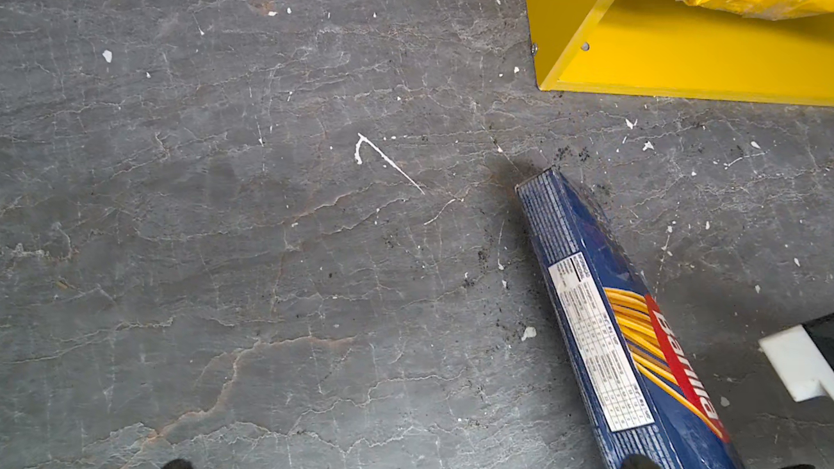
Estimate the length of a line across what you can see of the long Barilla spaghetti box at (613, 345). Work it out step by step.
Actual size ≈ 5.9 cm
Opposite edges: (572, 365), (666, 321)
Apparent size = sqrt((666 - 572)^2 + (365 - 321)^2) = 104 px
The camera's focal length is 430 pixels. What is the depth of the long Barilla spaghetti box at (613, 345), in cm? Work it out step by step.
Distance from the camera = focal length * actual size / apparent size = 430 * 5.9 / 104 = 24.4 cm
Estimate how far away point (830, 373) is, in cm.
20.4
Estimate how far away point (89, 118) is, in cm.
31.9
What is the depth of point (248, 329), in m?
0.29
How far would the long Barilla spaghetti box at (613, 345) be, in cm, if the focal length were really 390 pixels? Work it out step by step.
Distance from the camera = focal length * actual size / apparent size = 390 * 5.9 / 104 = 22.1 cm
